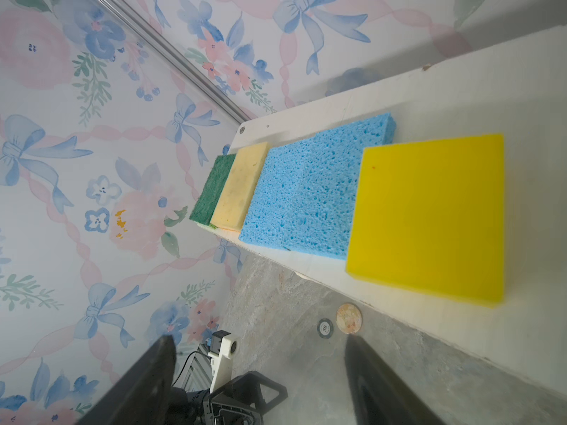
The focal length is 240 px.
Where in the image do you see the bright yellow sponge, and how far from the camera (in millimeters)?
(426, 217), 143 millimeters

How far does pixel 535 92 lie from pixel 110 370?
93.2 centimetres

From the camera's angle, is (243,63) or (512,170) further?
(243,63)

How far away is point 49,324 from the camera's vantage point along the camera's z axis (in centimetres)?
52.0

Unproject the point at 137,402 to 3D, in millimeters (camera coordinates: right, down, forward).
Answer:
(-41, 50, 63)

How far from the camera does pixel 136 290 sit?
645 millimetres

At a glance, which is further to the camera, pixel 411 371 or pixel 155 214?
pixel 155 214

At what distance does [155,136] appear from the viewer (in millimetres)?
651

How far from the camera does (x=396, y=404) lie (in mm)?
63

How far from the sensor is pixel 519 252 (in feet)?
0.453

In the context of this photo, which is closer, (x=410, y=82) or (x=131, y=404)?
(x=131, y=404)

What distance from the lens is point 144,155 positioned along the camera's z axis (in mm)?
632

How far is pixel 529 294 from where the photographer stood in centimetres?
12.9

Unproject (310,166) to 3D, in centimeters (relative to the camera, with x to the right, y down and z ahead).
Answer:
(2.5, -4.4, 24.9)

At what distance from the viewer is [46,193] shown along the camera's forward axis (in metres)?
0.489

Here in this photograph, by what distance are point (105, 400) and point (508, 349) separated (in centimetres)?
17.0

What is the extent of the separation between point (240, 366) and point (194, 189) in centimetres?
51.3

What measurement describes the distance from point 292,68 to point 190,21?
264 mm
